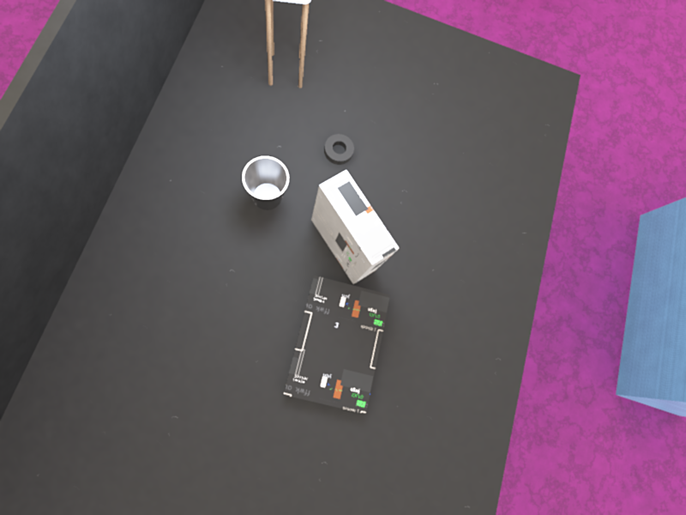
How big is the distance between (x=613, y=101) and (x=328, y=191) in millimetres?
2159

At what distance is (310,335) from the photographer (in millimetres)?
883

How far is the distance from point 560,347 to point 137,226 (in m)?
1.762

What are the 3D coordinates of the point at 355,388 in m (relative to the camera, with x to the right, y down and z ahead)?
(0.025, 0.261, 0.872)

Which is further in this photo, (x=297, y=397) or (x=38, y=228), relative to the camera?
(x=297, y=397)

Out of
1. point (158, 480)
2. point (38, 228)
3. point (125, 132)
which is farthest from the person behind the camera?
point (125, 132)

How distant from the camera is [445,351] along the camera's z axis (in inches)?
36.80

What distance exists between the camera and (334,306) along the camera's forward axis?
902mm

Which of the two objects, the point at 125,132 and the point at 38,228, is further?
the point at 125,132

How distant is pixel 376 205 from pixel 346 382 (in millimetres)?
389

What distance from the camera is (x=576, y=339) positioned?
1.928m

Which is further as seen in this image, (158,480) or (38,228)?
(158,480)

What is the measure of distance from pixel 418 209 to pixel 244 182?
39.5cm

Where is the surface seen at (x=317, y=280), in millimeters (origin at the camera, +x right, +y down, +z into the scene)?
(-53, 47, 910)

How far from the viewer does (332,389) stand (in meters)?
0.865

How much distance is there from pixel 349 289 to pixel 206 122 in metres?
0.490

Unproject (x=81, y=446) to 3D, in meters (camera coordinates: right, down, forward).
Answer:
(-0.480, 0.346, 0.801)

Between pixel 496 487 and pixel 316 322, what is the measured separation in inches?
19.52

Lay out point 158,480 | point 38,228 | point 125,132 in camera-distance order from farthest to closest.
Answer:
1. point 125,132
2. point 158,480
3. point 38,228

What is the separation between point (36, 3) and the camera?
1.926 meters

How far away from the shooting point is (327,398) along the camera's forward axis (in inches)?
33.85

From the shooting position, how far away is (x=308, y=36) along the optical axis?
106.0 centimetres

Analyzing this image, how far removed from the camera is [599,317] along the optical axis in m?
1.967
